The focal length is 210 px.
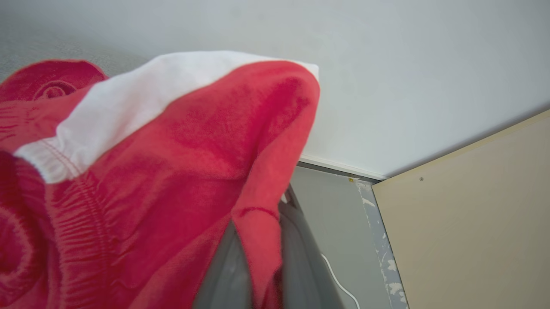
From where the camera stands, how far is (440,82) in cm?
44.0

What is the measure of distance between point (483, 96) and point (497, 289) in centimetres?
49.2

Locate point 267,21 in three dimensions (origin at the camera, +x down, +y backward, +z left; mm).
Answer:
(-230, -316, 13)

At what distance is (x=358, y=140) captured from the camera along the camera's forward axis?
591 mm

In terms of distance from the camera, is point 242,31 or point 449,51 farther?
point 449,51

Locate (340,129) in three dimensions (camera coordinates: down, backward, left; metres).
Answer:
(-0.109, -0.543, -0.168)

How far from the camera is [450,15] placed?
1.065ft

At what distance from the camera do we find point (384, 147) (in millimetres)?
636

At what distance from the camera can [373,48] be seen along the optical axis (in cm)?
36.5

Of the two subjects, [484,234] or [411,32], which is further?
[484,234]

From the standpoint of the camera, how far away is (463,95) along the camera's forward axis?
0.479 meters

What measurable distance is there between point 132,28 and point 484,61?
64.8 cm

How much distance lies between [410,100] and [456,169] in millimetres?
363

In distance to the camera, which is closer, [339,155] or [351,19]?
[351,19]

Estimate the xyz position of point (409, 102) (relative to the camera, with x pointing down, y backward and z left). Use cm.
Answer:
(-16.1, -48.4, -31.2)

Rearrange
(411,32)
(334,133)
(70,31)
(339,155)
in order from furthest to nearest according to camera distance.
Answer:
1. (339,155)
2. (334,133)
3. (411,32)
4. (70,31)

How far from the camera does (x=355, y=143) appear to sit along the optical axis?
1.965 feet

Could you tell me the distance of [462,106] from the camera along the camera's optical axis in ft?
1.674

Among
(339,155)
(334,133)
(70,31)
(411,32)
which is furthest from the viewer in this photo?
(339,155)

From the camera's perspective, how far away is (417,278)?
67.4 centimetres

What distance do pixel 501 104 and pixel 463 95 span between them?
0.488ft

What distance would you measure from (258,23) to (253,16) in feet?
0.040

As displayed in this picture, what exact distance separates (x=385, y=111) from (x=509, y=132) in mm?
424
